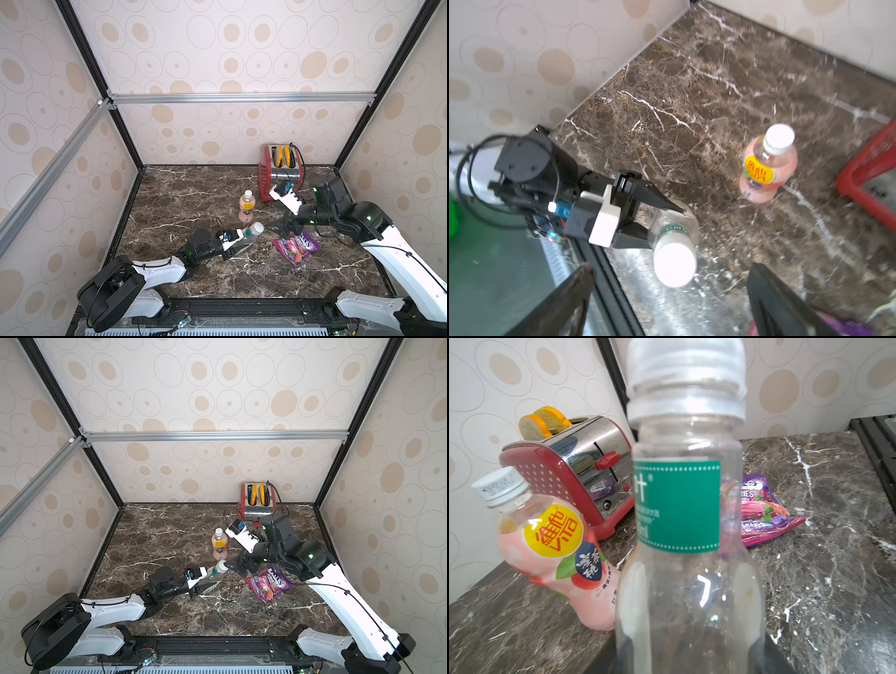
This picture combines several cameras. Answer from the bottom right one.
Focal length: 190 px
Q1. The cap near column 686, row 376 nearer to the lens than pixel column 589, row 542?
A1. yes

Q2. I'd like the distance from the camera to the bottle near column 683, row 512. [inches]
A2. 2

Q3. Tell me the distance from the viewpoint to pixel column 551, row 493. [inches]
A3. 15

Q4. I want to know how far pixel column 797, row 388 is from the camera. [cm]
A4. 49

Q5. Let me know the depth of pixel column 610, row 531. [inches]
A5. 15

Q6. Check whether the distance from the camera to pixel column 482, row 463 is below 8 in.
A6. no

